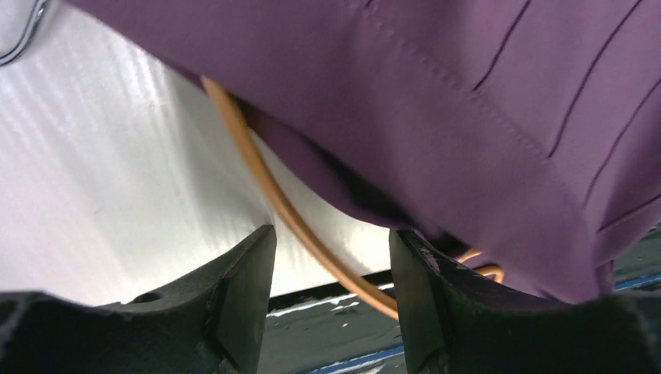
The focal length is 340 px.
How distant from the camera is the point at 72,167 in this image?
0.379 feet

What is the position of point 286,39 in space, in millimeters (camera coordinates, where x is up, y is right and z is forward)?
(45, -15, 101)

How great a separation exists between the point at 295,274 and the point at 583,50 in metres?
0.152

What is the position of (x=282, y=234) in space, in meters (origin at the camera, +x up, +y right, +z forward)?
(-0.021, -0.024, 0.152)

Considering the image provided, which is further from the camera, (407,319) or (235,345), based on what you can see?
(407,319)

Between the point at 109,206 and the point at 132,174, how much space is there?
0.017 m

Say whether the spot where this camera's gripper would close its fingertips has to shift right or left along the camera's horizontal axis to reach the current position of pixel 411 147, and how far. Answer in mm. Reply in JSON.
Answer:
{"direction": "right", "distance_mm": 29}

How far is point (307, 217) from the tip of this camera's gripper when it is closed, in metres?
0.012

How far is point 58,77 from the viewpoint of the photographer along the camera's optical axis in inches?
4.01

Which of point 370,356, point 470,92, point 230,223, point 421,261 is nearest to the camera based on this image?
point 421,261

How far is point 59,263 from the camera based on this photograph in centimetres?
13.3

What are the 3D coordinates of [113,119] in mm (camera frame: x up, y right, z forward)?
(23, -74, 111)

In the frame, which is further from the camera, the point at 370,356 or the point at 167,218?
the point at 370,356

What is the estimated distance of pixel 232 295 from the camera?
0.086 m

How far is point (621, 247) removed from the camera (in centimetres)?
17.3

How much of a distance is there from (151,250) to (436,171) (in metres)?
0.121

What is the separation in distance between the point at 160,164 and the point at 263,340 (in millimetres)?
111

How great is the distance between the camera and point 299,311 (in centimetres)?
17.8

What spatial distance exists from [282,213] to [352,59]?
0.064 m

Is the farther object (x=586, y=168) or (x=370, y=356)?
(x=370, y=356)

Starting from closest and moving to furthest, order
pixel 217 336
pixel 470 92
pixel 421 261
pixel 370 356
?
pixel 217 336, pixel 421 261, pixel 470 92, pixel 370 356

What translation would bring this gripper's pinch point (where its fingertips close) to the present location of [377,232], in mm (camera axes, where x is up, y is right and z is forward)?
(-3, 23, 16)

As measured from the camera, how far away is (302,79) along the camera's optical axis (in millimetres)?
106

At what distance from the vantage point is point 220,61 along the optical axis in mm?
101

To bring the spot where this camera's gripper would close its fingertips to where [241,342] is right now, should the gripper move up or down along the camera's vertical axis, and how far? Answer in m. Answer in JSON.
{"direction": "down", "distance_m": 0.025}

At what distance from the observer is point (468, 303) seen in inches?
2.54

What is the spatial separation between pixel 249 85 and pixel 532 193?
4.71 inches
